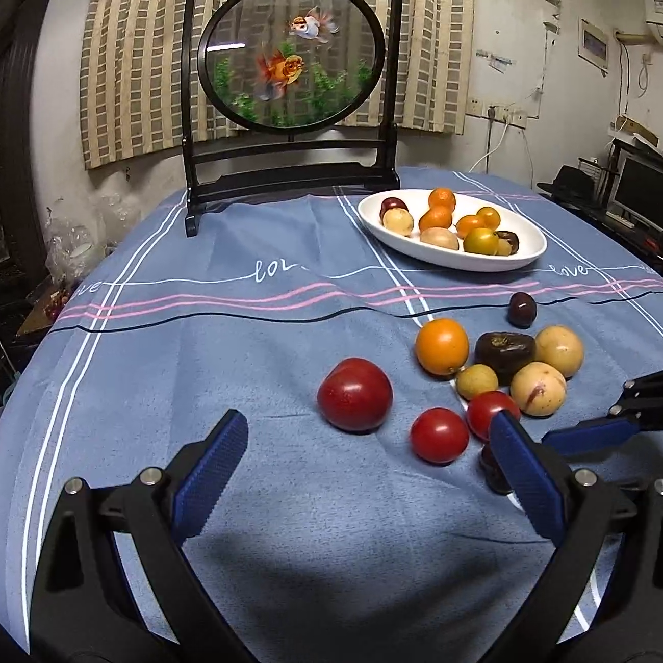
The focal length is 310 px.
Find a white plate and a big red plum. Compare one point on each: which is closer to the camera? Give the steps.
White plate: pixel (526, 258), depth ≈ 29.8 cm
Big red plum: pixel (356, 394), depth ≈ 15.9 cm
Compare the depths: 15.9 < 29.8
Answer: big red plum
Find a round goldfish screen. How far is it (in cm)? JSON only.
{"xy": [291, 67], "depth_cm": 35.6}
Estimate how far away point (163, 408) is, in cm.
16.9
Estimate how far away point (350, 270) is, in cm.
31.3
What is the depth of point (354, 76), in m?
0.396
